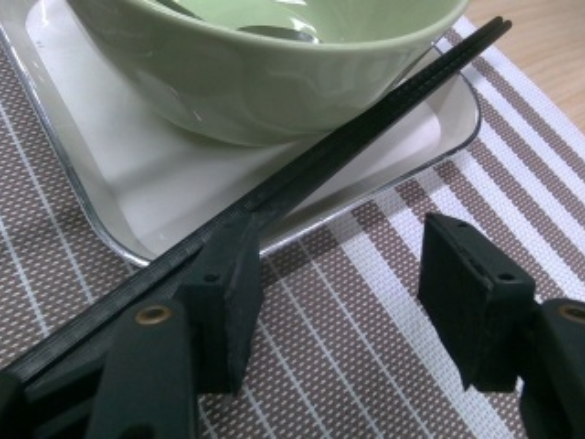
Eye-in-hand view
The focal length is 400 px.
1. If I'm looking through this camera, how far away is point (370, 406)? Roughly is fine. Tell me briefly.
Along the camera's viewing axis, point (370, 406) is 12 centimetres out.
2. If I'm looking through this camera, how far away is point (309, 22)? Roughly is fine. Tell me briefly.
Along the camera's viewing axis, point (309, 22) is 17 centimetres out.
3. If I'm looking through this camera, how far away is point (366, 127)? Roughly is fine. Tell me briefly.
Along the camera's viewing axis, point (366, 127) is 12 centimetres out.
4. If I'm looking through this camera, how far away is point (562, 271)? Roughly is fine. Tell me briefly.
Along the camera's viewing axis, point (562, 271) is 15 centimetres out.
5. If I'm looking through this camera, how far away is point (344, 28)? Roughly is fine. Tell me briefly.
Along the camera's viewing axis, point (344, 28) is 16 centimetres out.
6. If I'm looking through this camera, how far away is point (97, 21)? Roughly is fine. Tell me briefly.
Along the camera's viewing axis, point (97, 21) is 9 centimetres out.
